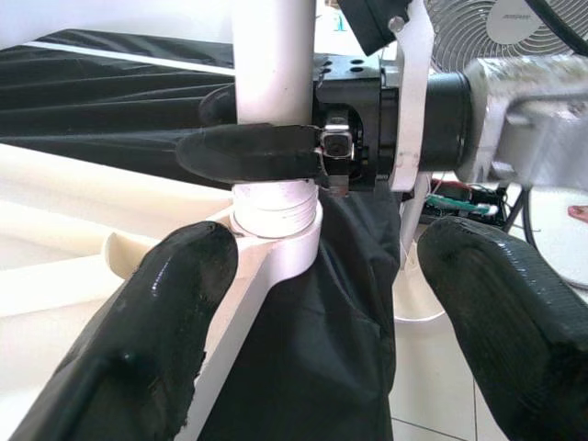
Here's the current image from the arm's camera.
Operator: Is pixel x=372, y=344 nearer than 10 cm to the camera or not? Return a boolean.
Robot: False
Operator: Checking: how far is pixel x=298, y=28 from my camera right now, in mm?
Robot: 159
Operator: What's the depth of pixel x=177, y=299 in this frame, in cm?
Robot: 6.8
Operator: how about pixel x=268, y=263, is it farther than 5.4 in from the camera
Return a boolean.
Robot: True
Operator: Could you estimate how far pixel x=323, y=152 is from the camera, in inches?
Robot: 6.6
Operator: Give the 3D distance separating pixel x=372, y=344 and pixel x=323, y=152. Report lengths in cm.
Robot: 14.0
